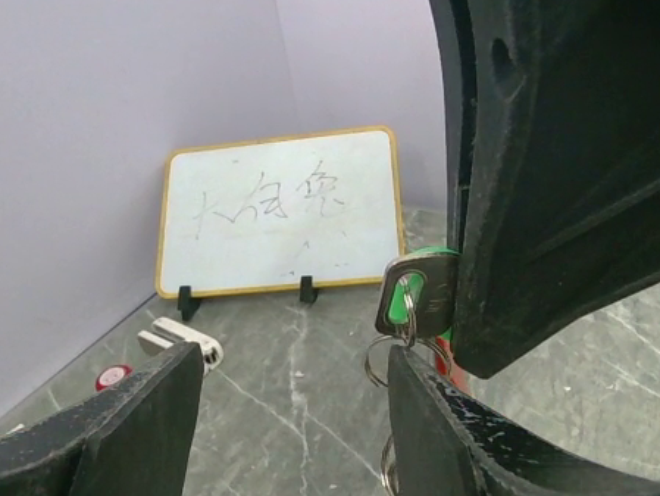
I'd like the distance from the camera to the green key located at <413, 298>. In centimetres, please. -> roughly 13.4 centimetres
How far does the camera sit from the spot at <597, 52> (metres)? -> roughly 0.096 metres
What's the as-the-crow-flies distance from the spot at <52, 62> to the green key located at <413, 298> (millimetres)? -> roughly 598 millimetres
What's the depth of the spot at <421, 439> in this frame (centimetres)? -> roughly 11.0 centimetres
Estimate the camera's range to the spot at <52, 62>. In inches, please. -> roughly 23.8 inches
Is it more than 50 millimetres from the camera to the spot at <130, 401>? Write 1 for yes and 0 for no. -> 1
